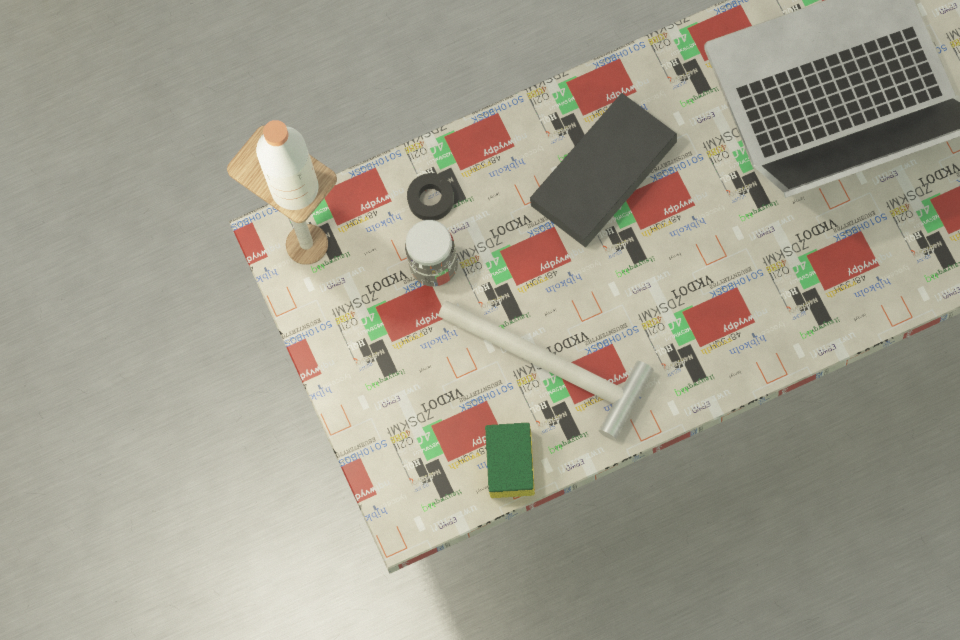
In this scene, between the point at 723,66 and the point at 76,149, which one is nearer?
the point at 723,66

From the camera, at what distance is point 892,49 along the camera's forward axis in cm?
421.2

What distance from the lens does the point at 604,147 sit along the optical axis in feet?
13.68

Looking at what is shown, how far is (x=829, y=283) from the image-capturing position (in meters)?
4.12

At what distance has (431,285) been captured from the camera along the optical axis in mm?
4151

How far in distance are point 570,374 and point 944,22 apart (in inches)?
29.01

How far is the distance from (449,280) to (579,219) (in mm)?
197

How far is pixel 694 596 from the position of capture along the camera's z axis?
4.78 metres

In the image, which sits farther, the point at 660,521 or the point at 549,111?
the point at 660,521

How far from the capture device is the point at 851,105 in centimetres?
419.0

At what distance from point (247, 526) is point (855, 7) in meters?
1.34

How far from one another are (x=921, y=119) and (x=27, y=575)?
5.469 ft

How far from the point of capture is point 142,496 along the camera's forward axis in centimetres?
488.7

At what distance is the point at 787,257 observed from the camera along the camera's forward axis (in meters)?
4.14

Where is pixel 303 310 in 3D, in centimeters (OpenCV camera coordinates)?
(-24.3, -1.3, 416.2)

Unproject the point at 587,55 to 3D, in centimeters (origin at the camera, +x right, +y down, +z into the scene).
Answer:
(18.1, -44.5, 507.8)
